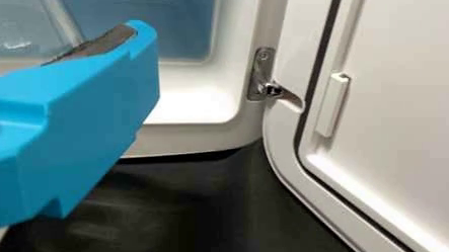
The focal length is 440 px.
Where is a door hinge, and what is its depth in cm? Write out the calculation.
Location: (264, 88)
Opposite edges: (257, 50), (266, 98)
Span in the image = sqrt((266 - 257)^2 + (98 - 50)^2) = 49 px
Actual span ≈ 2.8 cm
Depth = focal length * actual span / span in the image = 440 * 2.8 / 49 = 25.1 cm
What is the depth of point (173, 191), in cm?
24.9
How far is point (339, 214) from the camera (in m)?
0.23
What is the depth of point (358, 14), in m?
0.20
